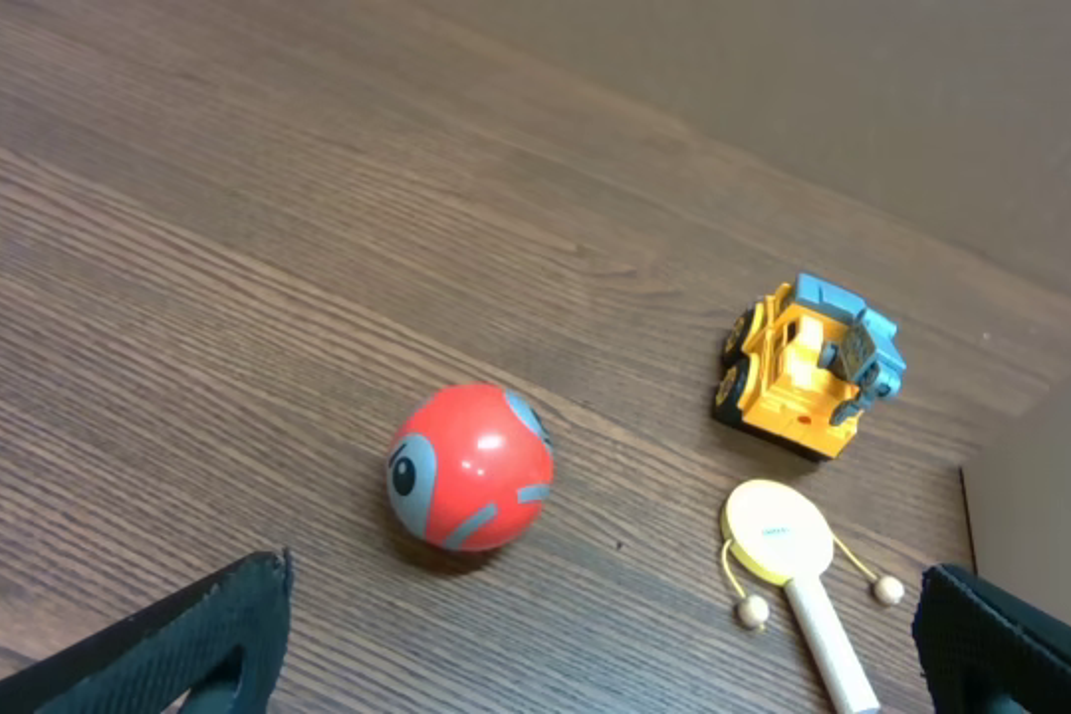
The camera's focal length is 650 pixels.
From the image, the width of the red ball is estimated at 5.5 cm.
For the yellow toy truck versus the red ball, closer to the camera is the red ball.
